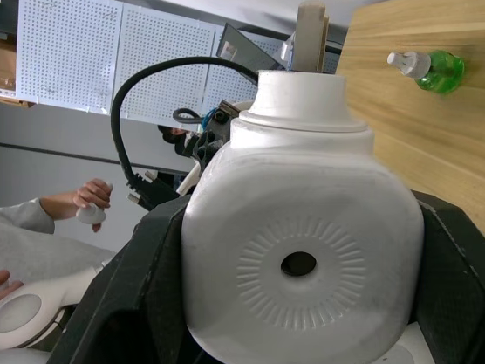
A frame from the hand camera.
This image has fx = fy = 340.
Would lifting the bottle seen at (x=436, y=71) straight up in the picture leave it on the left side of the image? no
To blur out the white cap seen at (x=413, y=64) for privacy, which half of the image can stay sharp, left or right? left
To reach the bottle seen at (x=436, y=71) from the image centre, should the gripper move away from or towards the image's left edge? away from
